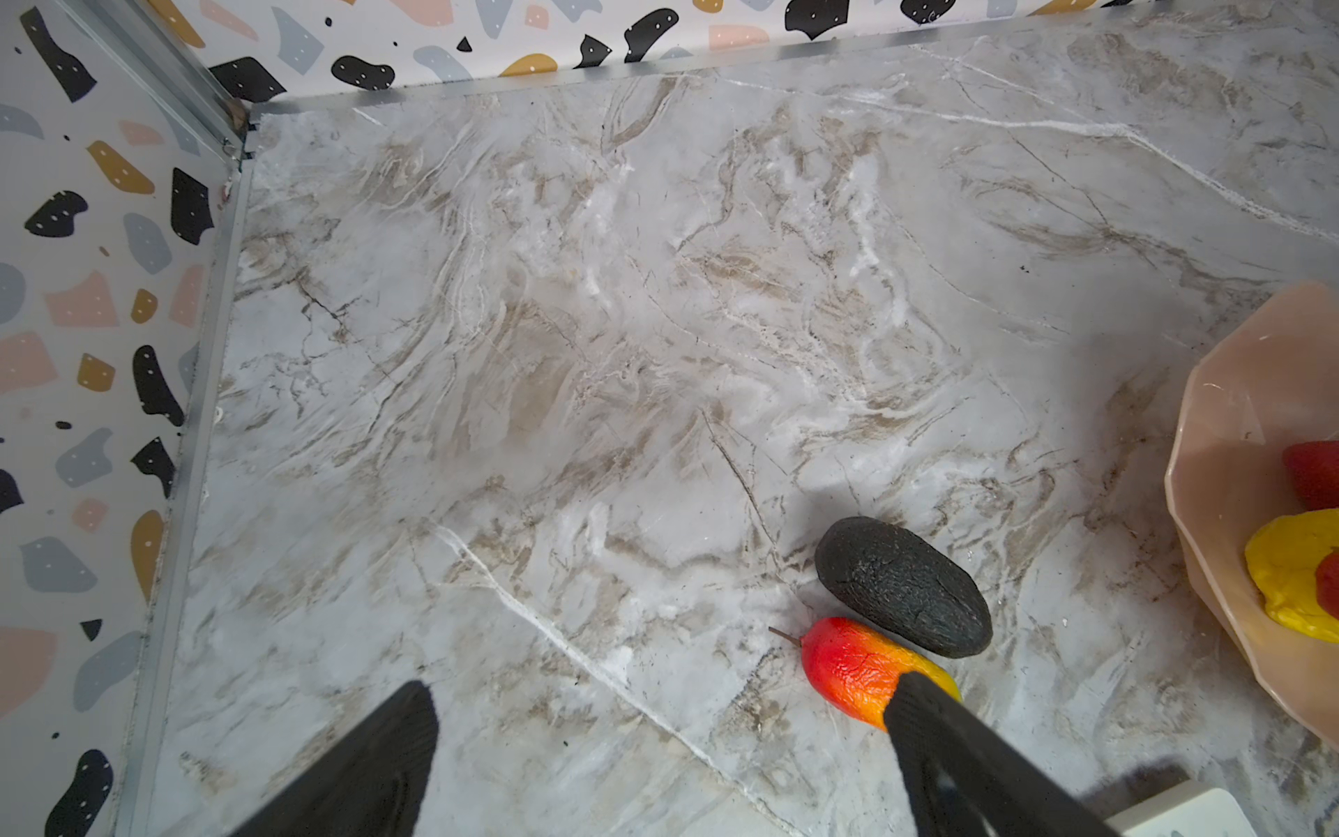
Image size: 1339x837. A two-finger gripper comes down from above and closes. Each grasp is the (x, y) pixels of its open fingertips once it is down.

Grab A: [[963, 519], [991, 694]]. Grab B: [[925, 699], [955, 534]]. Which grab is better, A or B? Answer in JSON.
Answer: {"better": "B", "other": "slips"}

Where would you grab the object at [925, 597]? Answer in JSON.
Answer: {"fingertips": [[868, 648], [914, 525]]}

